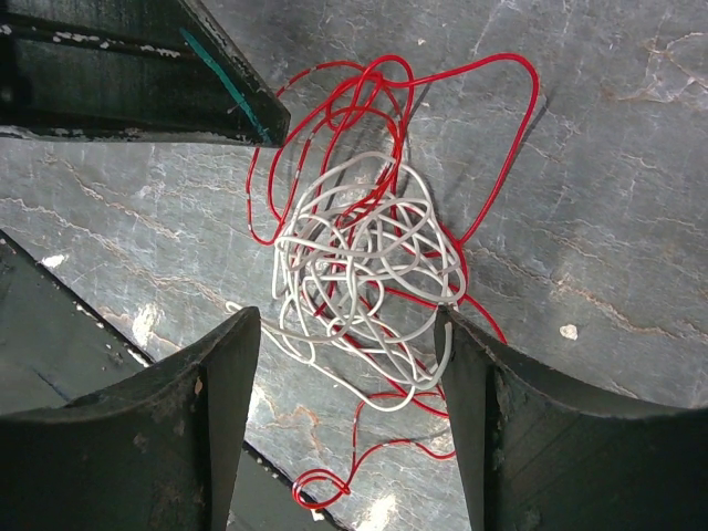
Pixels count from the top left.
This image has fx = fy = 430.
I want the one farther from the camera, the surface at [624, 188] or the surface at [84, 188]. surface at [84, 188]
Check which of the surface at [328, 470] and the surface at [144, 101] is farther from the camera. surface at [328, 470]
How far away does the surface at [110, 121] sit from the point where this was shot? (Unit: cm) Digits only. 12
